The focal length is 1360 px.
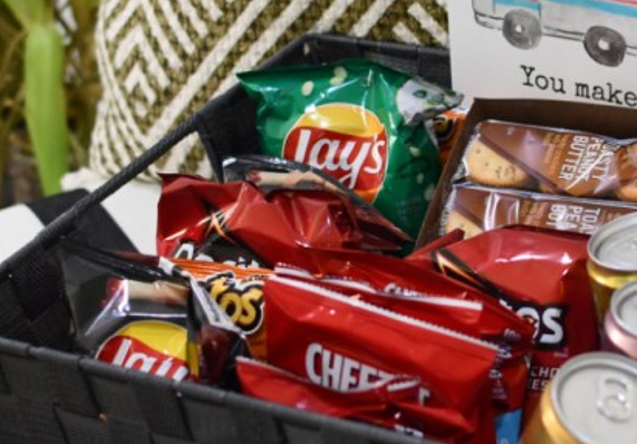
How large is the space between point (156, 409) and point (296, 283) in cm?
10

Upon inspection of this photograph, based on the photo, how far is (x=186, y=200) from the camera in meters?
0.87

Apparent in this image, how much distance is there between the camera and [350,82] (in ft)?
3.06

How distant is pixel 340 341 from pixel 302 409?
2.0 inches

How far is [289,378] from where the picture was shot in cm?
72

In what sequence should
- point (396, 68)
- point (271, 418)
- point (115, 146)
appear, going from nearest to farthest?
point (271, 418)
point (396, 68)
point (115, 146)

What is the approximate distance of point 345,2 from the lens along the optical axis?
1.01 meters

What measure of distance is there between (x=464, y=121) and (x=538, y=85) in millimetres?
72

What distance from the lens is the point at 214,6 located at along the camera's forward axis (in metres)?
1.05

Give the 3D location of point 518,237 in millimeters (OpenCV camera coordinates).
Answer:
(114, 9, 768)

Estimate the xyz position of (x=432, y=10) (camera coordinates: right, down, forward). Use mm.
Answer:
(83, -154, 985)

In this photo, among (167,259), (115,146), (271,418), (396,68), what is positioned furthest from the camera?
(115,146)

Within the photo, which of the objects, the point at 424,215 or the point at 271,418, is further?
the point at 424,215

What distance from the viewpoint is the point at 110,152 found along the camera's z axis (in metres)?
1.19

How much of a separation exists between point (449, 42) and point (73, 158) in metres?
0.61

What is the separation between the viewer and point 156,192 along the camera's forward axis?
109 cm

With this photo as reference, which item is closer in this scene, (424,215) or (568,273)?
(568,273)

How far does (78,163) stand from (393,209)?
0.63 metres

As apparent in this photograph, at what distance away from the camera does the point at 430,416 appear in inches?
27.3

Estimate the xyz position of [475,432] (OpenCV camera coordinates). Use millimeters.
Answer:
(81, 108, 697)

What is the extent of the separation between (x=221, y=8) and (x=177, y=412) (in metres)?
0.43

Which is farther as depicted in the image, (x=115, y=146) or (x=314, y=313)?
(x=115, y=146)

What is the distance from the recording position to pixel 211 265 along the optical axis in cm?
81
